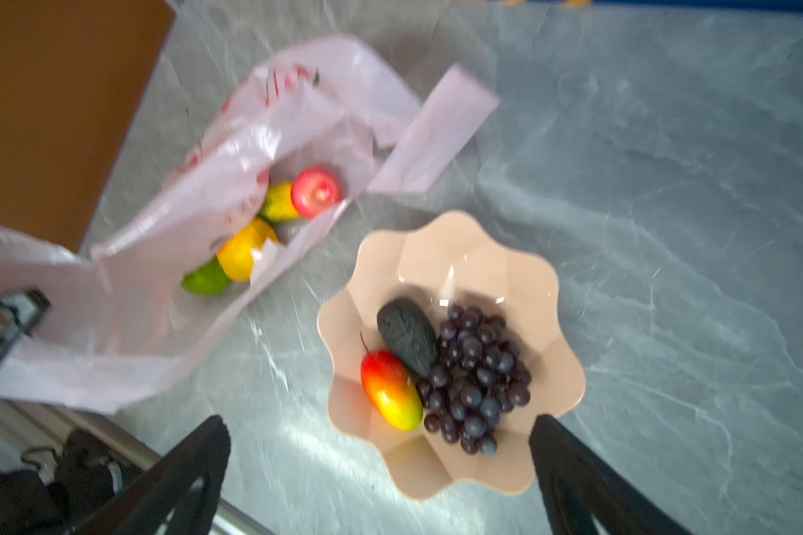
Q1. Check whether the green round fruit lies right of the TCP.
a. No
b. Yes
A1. a.

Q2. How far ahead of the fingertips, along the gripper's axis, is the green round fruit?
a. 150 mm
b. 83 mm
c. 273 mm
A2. c.

